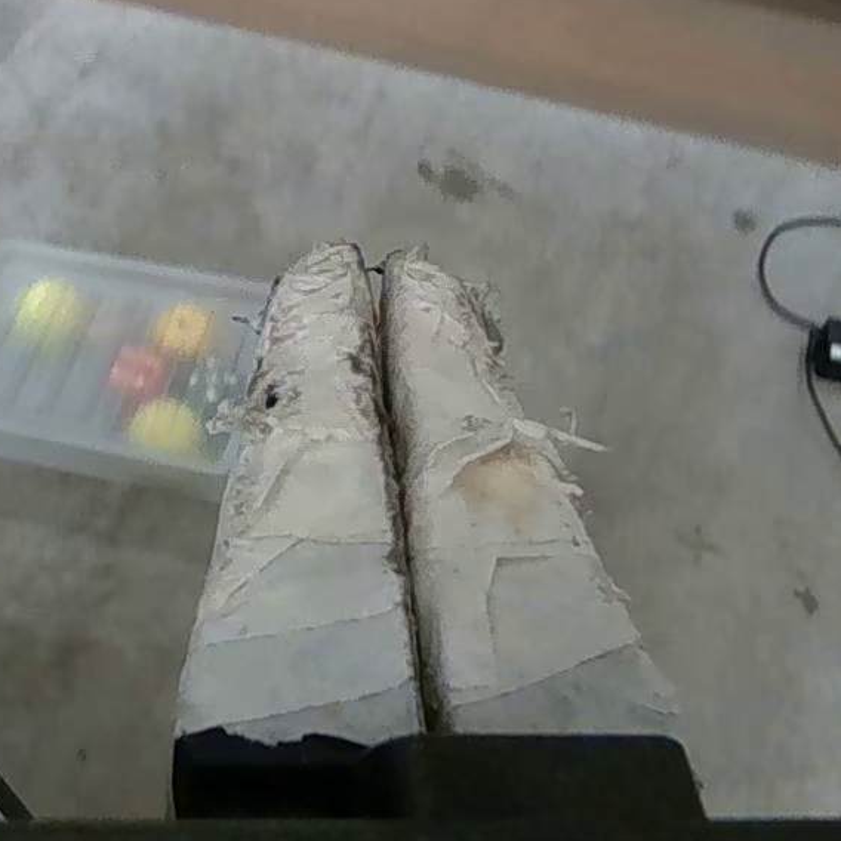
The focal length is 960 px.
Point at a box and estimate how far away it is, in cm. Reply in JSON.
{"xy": [92, 362], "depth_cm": 80.0}
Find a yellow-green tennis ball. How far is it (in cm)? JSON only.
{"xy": [165, 428], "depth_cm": 76.2}
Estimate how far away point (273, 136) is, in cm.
101.6
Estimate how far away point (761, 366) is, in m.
0.836
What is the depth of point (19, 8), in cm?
116.9
